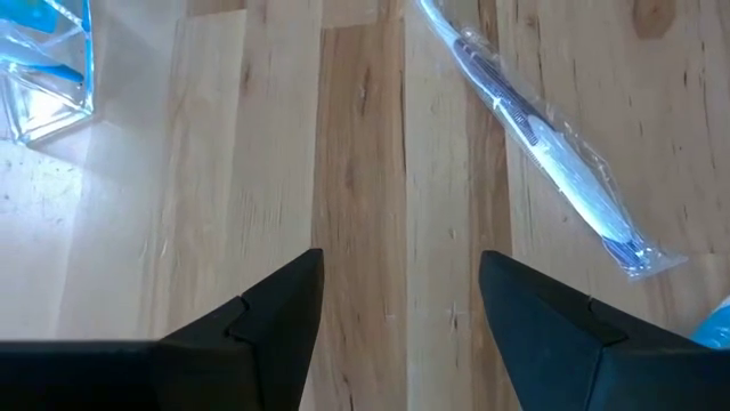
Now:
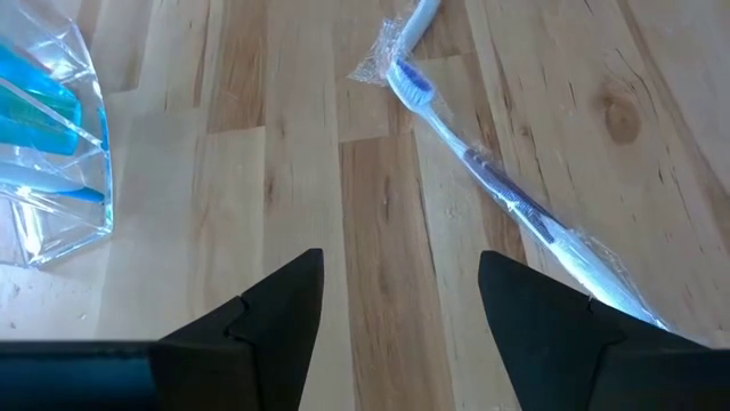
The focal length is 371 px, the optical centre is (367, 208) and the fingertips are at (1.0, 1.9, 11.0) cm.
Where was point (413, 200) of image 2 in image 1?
[393, 94]
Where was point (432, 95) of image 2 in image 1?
out of view
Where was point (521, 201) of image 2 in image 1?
[510, 98]
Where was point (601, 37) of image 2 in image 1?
out of view
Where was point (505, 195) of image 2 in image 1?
[493, 91]
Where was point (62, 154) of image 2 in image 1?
[43, 31]
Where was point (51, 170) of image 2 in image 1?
[35, 47]
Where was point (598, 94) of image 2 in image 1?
out of view
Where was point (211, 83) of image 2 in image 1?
out of view
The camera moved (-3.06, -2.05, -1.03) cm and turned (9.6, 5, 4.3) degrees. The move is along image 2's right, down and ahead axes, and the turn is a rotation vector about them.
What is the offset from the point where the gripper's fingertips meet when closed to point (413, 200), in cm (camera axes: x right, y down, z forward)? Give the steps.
Match in image 1: (393, 94)
Lens distortion: small
With the camera's turn undone = (393, 94) rotated by (-9.6, -5, -4.3) degrees = (354, 159)
Parallax in x = 354 - 413 = -59 px
Pixels from centre = 354 - 367 = -13 px
Depth = (focal length * move right - pixels from centre * move ahead) / parallax = (371 * (-3.06) - (-13) * (-1.03)) / (-59) = (-1135.26 - 13.39) / (-59) = -1148.65 / (-59) = 19.5 cm
Right of the camera = (x - centre x) * depth / focal length = (413 - 367) * 19.5 / 371 = 2.4 cm
Down from the camera = (y - centre y) * depth / focal length = (200 - 208) * 19.5 / 371 = -0.4 cm
From the fingertips = (right, down, depth) - fingertips = (2.4, -0.4, 19.5) - (1.0, 1.9, 11.0) = (1.4, -2.3, 8.5) cm
Between the fingers? no
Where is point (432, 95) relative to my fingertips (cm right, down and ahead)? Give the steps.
Match in image 1: out of view, so can't triangulate
Depth by eye ~ 19.5 cm
Right of the camera = (x - centre x) * depth / focal length = (432 - 367) * 19.5 / 371 = 3.4 cm
Down from the camera = (y - centre y) * depth / focal length = (95 - 208) * 19.5 / 371 = -5.9 cm
From the fingertips = (right, down, depth) - fingertips = (3.4, -5.9, 19.5) - (1.0, 1.9, 11.0) = (2.4, -7.8, 8.5) cm
Between the fingers? no
